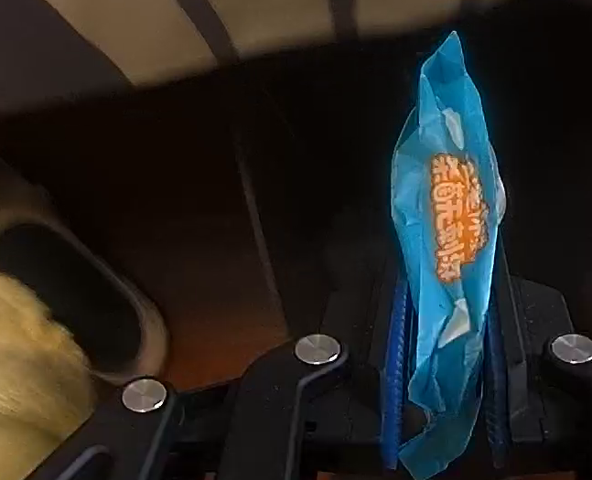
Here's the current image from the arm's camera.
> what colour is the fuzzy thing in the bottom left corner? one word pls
Yellow
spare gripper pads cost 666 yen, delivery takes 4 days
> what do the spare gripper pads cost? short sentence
The spare gripper pads cost 666 yen.
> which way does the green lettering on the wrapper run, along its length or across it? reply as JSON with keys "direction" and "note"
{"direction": "along its length", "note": "the lettering is orange, not green"}
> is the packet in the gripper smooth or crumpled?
It's crumpled.
> For this image, determine the depth of the blue wrapper near (448,234).
99 mm
